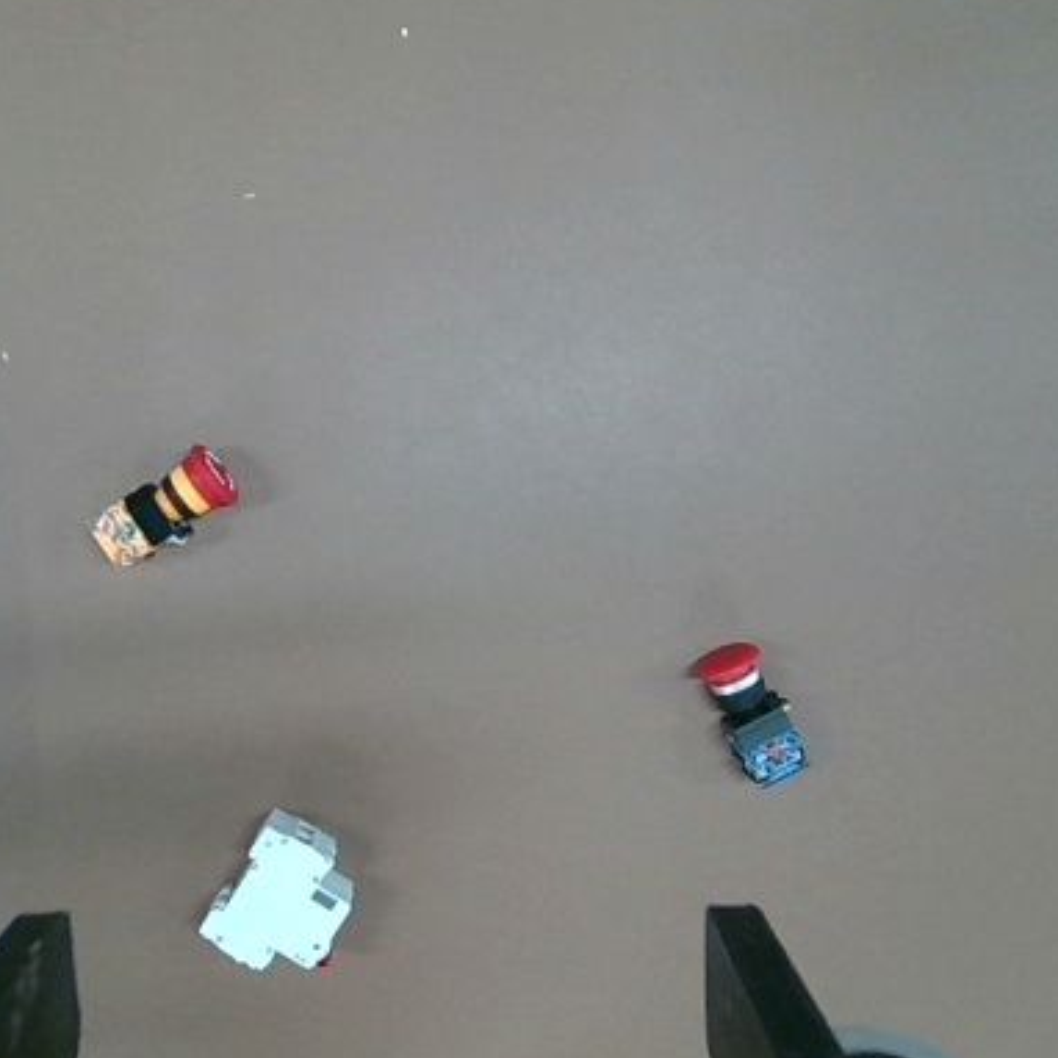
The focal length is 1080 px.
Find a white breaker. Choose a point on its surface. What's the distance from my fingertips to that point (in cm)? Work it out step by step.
Where the fingertips would meet: pixel (389, 929), depth: about 16.4 cm
White breaker: pixel (278, 890), depth: about 59.8 cm
Ahead = object depth - fingertip depth = 59.8 - 16.4 = 43.4 cm
Right of the fingertips: about -9.1 cm
Down from the fingertips: about 13.7 cm
Distance = sqrt(ahead^2 + right^2 + down^2) = sqrt(43.4^2 + (-9.1)^2 + 13.7^2) = 46.4 cm
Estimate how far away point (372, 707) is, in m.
0.631
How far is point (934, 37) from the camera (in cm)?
62.1
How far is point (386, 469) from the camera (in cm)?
62.3
